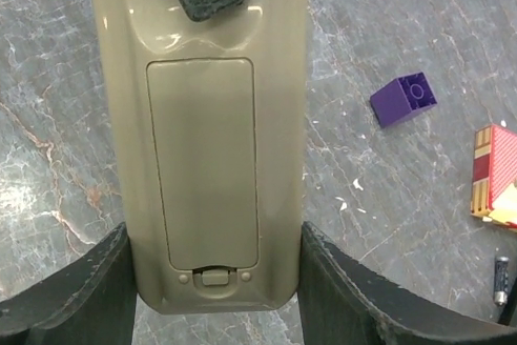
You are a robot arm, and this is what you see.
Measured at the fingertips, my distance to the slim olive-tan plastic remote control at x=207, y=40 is 7cm.
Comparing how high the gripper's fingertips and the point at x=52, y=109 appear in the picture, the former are lower.
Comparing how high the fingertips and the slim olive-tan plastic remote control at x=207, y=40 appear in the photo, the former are lower.
